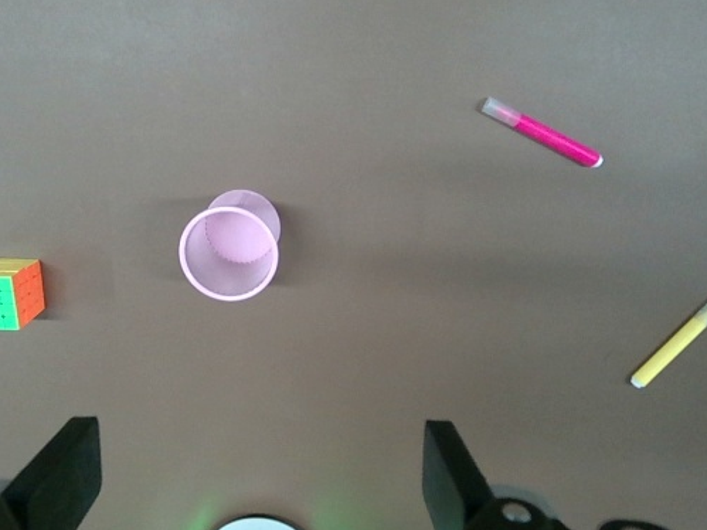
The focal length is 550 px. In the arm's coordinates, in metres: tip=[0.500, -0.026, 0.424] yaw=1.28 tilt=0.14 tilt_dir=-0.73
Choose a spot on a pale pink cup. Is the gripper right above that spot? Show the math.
Pale pink cup: pixel (228, 244)
Spot straight below the gripper: (312, 217)
Offset right in the picture ≈ -0.089 m
Offset up in the picture ≈ -0.027 m
Picture right, in the arm's axes = (cos(yaw), sin(yaw)) = (cos(1.28), sin(1.28)) = (0.287, 0.958)
Picture up, in the arm's axes = (-sin(yaw), cos(yaw)) = (-0.958, 0.287)
Move = offset right · picture right + offset up · picture up = -0.089 · (0.287, 0.958) + (-0.027) · (-0.958, 0.287) = (0.000, -0.093) m
Target = tip + move = (0.500, -0.026) + (0.000, -0.093) = (0.500, -0.119) m
Distance to move = √(0.000² + (-0.093)²) = 0.093 m
Lined up (within 0.02 m)? 0.093 ≥ 0.02, so no
